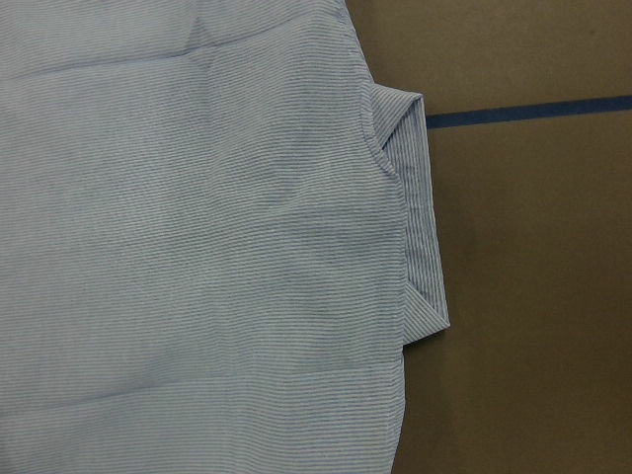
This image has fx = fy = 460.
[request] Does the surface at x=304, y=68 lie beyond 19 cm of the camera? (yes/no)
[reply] Yes
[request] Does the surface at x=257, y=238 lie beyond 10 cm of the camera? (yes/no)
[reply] Yes
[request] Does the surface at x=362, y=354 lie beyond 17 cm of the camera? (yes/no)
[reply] Yes
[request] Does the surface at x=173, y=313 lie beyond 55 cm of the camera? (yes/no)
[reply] No
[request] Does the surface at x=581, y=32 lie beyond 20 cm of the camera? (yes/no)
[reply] Yes
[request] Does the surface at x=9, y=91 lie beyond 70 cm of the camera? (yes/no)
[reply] No
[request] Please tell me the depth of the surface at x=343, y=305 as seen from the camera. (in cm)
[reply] 31.3 cm
